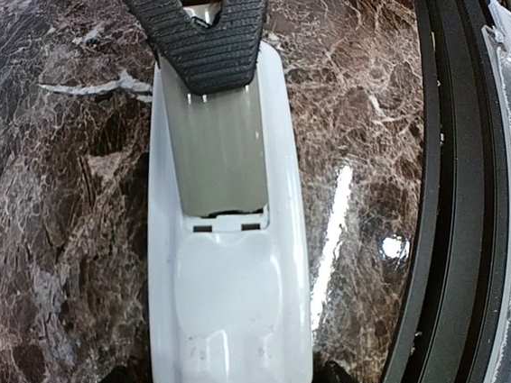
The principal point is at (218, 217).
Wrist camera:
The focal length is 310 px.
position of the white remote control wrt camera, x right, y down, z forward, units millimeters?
(4, 24, 80)
